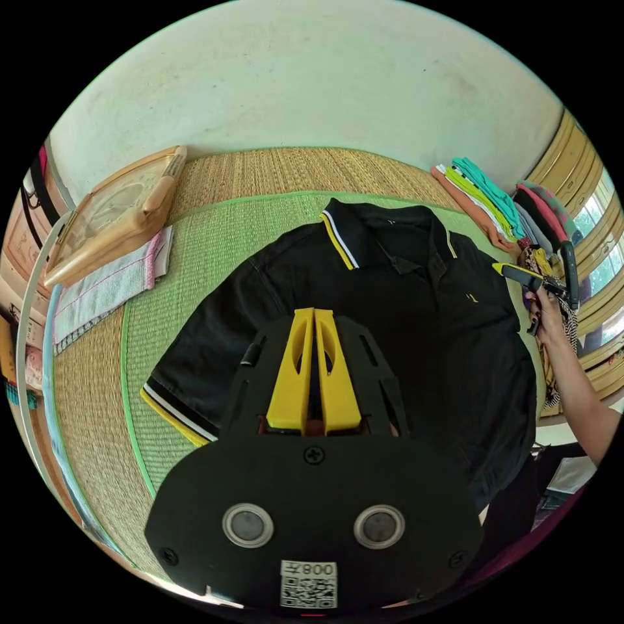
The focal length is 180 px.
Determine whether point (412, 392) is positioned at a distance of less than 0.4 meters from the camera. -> Yes.
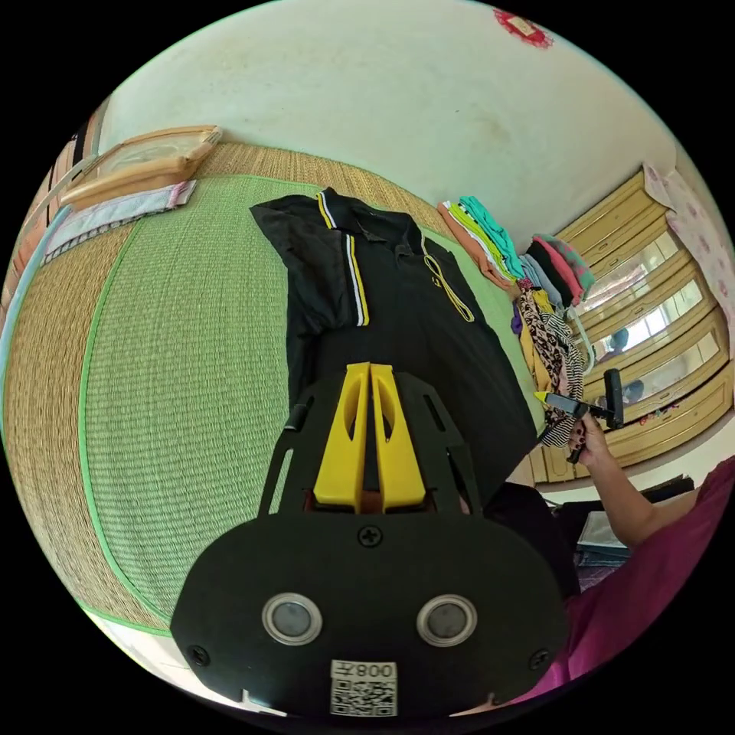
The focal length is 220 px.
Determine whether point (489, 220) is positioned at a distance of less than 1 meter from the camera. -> Yes.
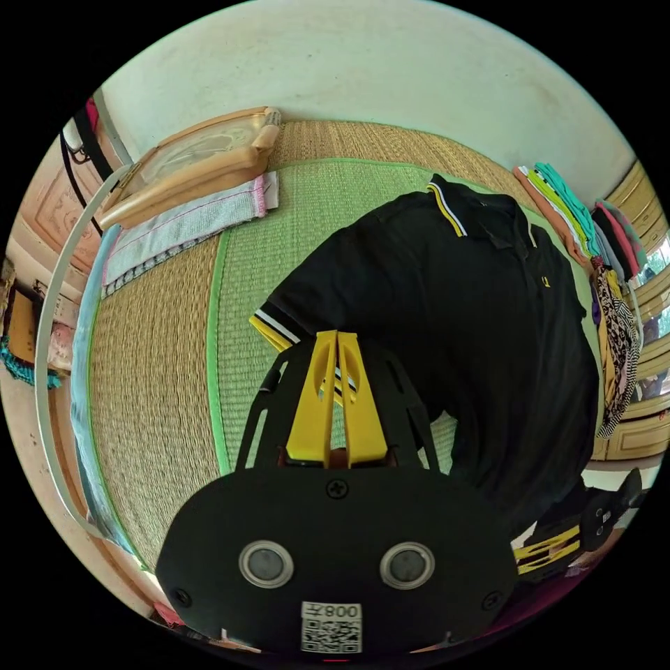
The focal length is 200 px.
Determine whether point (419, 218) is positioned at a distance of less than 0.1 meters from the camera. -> No.
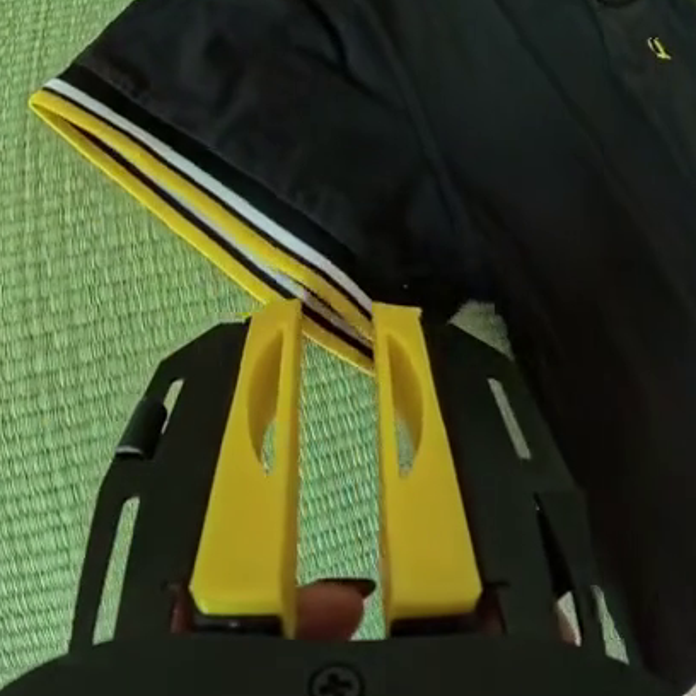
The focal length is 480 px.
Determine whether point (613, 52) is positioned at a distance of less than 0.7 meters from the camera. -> Yes.
